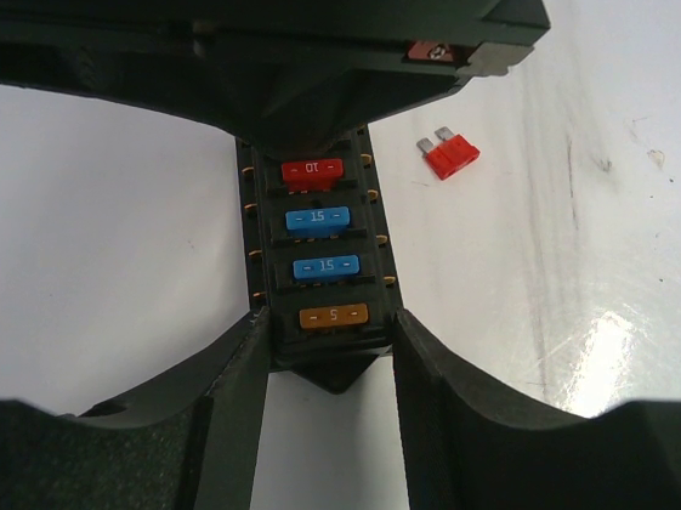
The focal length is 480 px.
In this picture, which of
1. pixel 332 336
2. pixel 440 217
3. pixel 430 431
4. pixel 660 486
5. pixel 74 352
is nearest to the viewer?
pixel 660 486

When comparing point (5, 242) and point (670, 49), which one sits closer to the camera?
point (5, 242)

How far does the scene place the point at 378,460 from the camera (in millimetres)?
155

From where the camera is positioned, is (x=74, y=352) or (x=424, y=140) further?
(x=424, y=140)

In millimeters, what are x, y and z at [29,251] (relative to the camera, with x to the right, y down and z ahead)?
(-115, -1, 172)

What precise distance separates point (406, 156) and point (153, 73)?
120 millimetres

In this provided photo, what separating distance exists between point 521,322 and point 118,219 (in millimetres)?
154

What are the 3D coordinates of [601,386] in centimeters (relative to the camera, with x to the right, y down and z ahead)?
(9.1, 4.6, 16.6)

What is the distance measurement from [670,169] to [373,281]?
14.3cm

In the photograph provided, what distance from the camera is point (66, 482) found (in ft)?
0.136

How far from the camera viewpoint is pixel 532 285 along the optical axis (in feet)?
0.581

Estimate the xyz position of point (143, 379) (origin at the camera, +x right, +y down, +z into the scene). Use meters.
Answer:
(-0.067, 0.042, 0.160)

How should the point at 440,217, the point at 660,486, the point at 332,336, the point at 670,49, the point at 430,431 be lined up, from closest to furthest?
1. the point at 660,486
2. the point at 430,431
3. the point at 332,336
4. the point at 440,217
5. the point at 670,49

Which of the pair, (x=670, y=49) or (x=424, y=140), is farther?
(x=670, y=49)

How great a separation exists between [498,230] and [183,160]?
0.126 meters

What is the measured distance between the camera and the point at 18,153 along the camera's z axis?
0.184 metres

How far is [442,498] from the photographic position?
0.081 metres

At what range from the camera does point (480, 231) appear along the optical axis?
7.21 inches

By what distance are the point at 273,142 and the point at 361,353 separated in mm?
70

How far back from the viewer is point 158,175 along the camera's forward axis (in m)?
0.185

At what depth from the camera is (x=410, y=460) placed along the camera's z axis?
0.368ft

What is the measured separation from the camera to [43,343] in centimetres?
16.1

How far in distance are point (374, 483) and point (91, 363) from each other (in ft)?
0.340
